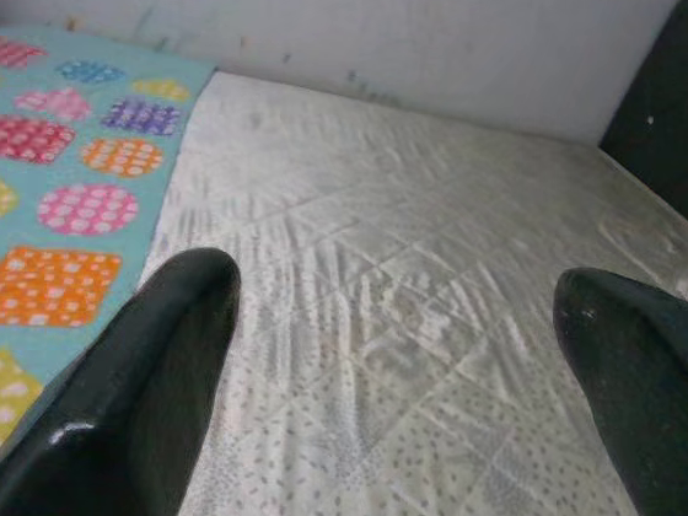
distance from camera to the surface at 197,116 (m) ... 1.033
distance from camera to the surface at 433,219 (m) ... 0.909
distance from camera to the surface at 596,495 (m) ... 0.504
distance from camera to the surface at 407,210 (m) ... 0.912
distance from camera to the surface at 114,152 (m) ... 0.840
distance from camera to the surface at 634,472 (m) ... 0.075
